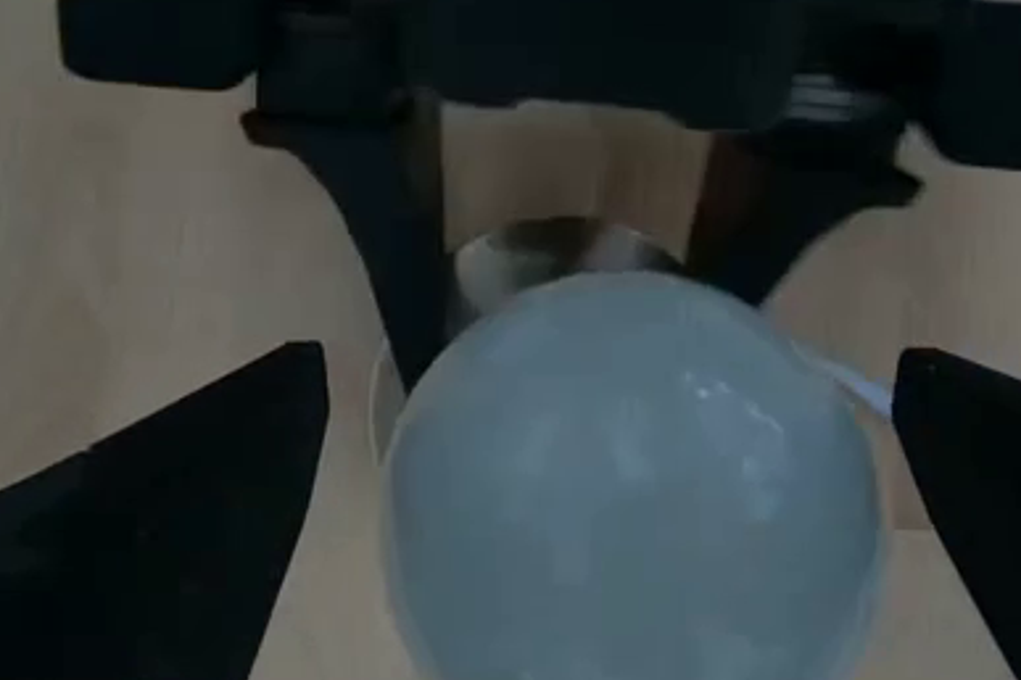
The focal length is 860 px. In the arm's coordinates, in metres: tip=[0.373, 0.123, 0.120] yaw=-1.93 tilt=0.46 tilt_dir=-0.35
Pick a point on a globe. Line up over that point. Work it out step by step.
Globe: at (631, 502)
Going straight down, the gripper lands at: (609, 374)
Gap right in the image ≈ 0.000 m
Gap up in the image ≈ -0.013 m
Image right, in the arm's axes = (cos(yaw), sin(yaw)) = (cos(-1.93), sin(-1.93)) = (-0.352, -0.936)
Image up, in the arm's axes = (-sin(yaw), cos(yaw)) = (0.936, -0.352)
Move = gap right * image right + gap up * image up = 0.000 * (-0.352, -0.936) + (-0.013) * (0.936, -0.352) = (-0.012, 0.005) m
New position = tip + move = (0.373, 0.123) + (-0.012, 0.005) = (0.361, 0.128) m
Distance to move = sqrt((-0.012)^2 + 0.005^2) = 0.013 m
Already lined up (within 0.02 m)? 0.013 < 0.02, so yes
